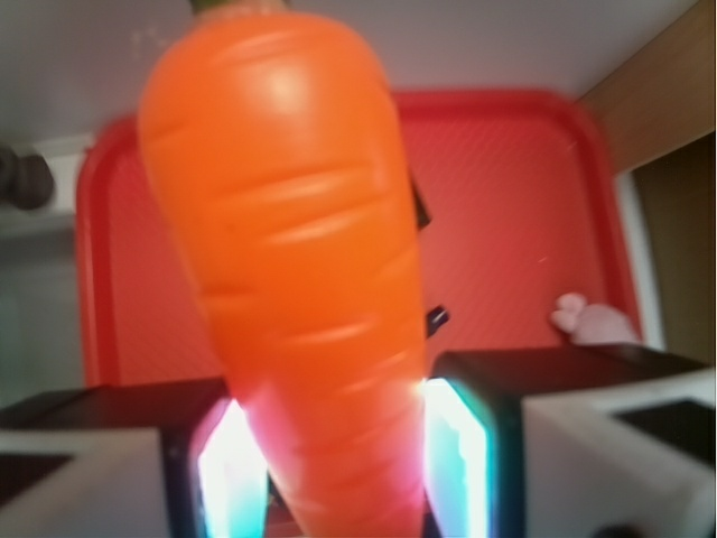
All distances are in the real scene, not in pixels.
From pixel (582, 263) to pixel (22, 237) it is 42.4 cm.
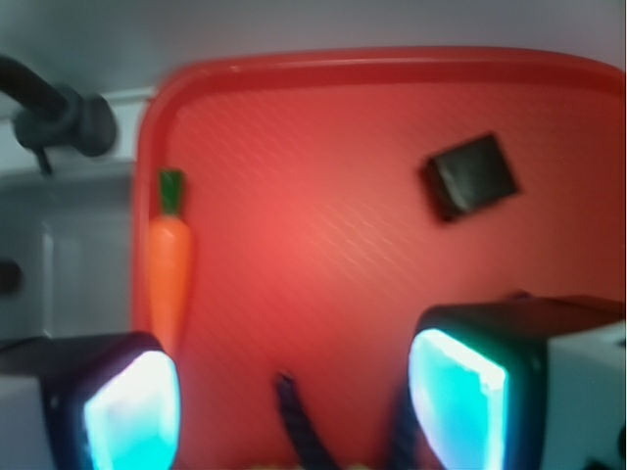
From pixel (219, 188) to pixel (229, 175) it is 1.2 cm.
